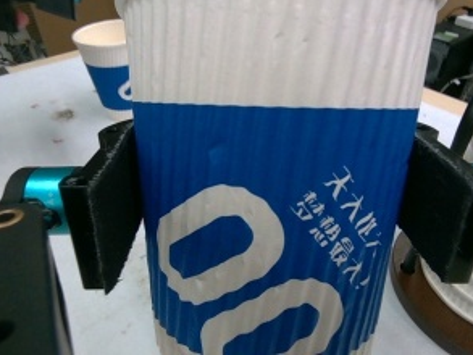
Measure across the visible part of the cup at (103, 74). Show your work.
True span ≈ 9.8 cm
Endpoints: (97, 23), (108, 114)
Apparent span = √((108 - 97)² + (114 - 23)²) = 92 px
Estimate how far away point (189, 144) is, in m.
0.063
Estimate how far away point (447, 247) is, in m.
0.075
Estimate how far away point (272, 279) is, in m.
0.070
